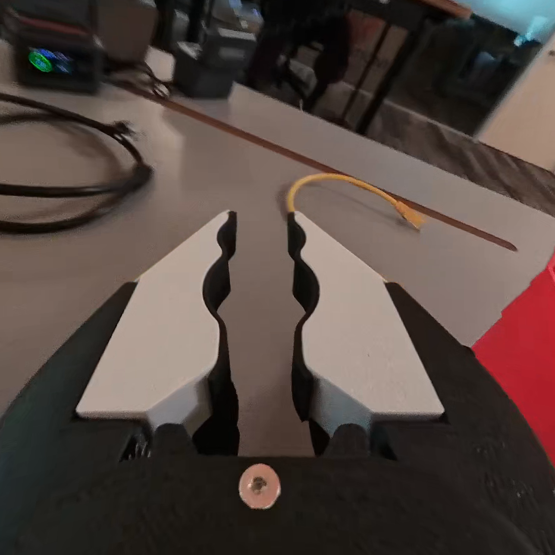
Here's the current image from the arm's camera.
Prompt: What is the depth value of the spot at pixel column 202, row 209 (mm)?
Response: 281 mm

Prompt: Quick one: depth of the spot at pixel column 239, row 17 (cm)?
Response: 316.4 cm

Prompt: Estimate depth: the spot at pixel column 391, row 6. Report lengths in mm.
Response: 1254 mm

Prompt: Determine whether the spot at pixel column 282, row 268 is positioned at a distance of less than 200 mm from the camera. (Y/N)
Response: N

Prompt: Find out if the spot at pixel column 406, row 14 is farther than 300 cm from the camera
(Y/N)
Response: N

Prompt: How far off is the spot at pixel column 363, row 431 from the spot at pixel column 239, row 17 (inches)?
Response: 160.2 in

